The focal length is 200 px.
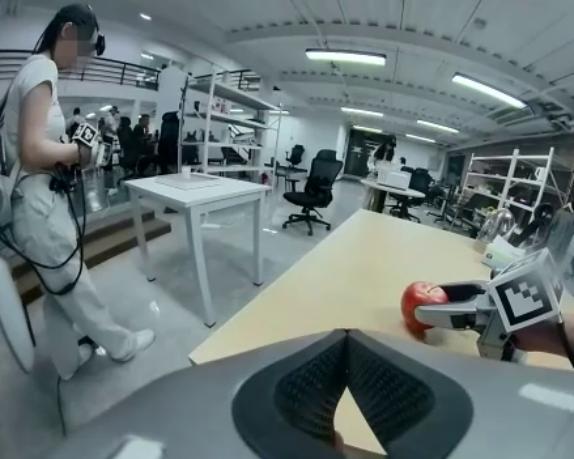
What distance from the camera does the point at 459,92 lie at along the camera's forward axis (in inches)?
94.34

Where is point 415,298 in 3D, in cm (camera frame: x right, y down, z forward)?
(19.0, 10.8, 24.7)

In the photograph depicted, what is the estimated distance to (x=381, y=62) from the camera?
204.0 cm

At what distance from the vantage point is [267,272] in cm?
173.3

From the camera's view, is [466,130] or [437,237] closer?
[437,237]

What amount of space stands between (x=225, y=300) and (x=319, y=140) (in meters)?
5.093

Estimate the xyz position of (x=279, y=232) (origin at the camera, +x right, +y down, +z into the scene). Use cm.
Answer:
(-10.2, 3.3, 258.5)

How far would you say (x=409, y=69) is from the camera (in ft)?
8.079

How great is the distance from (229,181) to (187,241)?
112.9 centimetres

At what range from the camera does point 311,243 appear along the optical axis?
232.7 centimetres

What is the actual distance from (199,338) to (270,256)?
1.053 metres

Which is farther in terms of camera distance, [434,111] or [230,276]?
[434,111]

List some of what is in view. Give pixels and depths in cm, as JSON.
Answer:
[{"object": "white table", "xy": [195, 202], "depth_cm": 87.8}]

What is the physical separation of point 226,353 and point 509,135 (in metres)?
6.039

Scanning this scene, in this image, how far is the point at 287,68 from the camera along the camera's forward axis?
12.532 feet

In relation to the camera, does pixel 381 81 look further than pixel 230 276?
Yes

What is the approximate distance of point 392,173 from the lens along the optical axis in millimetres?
2359

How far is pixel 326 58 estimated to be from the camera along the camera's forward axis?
2.374 metres
